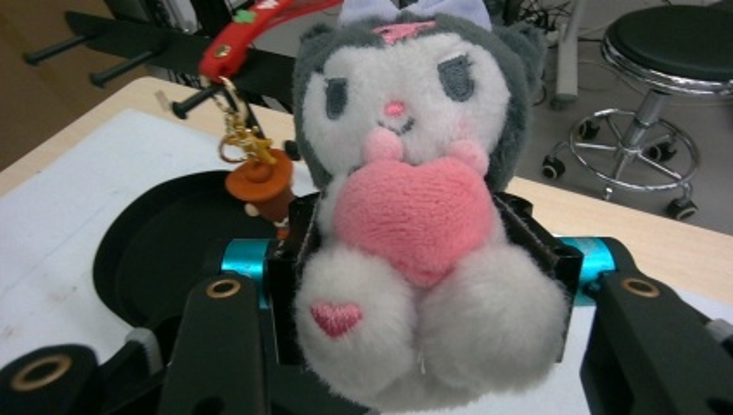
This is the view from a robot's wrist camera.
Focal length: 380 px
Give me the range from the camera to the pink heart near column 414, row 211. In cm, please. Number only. 6.9
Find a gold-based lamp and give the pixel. gold-based lamp not visible
